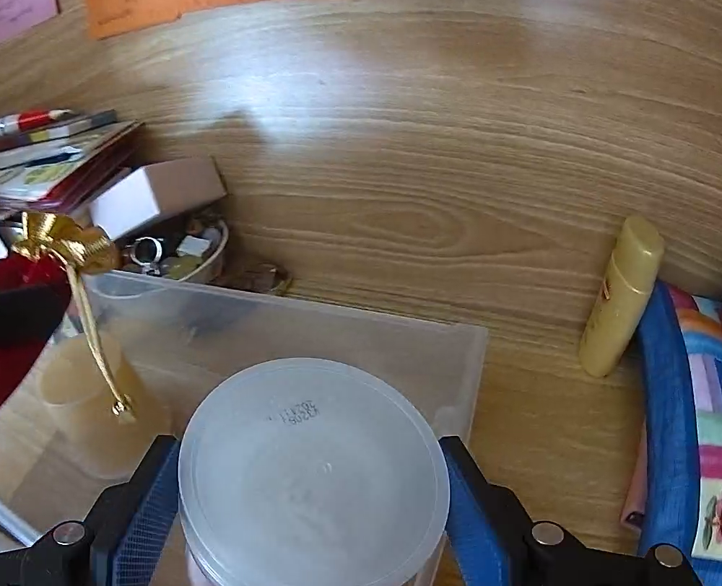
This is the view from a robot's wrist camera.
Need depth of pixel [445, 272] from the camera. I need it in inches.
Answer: From where the picture was taken, pixel [445, 272] is about 12.2 inches away.
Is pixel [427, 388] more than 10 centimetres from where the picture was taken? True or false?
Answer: true
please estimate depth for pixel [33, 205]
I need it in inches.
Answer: In this image, the depth of pixel [33, 205] is roughly 9.2 inches.
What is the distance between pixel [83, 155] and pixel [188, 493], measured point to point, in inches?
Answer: The real-world distance between pixel [83, 155] and pixel [188, 493] is approximately 10.3 inches.
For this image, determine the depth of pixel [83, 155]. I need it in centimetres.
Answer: The depth of pixel [83, 155] is 25.1 centimetres.
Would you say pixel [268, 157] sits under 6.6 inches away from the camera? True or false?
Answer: false
